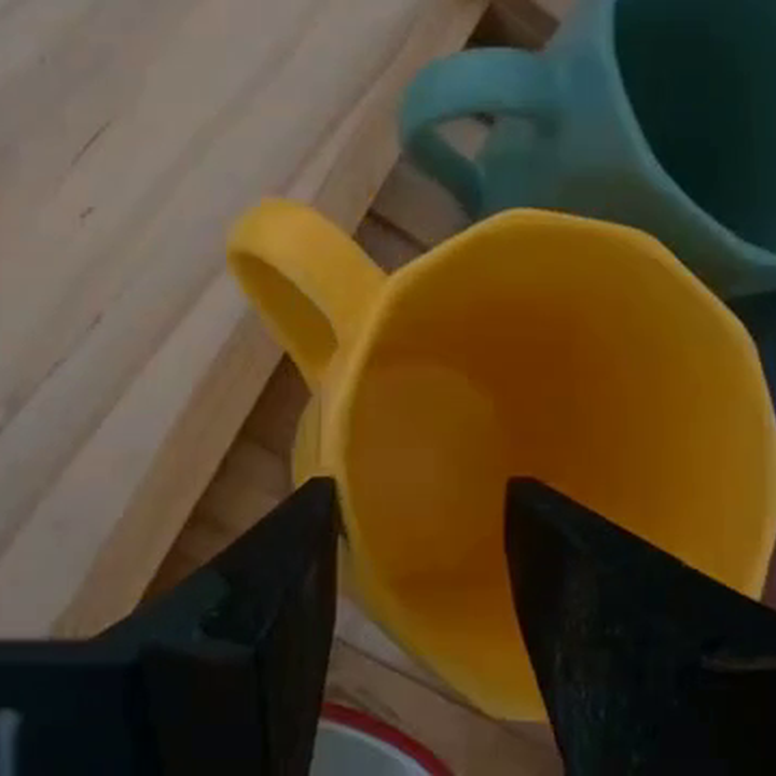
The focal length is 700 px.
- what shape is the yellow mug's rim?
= roughly round with faceted edges
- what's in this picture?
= A wrist-camera view of dark gripper jaws at a yellow mug, with a teal mug, a red-rimmed item and wooden boards around it.
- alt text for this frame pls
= A black gripper reaches around the rim of a yellow mug on a wooden surface.
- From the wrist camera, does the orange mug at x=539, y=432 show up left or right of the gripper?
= right
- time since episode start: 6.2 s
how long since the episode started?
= It's been 6.2 s since the episode started.
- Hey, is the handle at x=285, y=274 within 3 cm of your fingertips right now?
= no
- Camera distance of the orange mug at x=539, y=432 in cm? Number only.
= 18.2
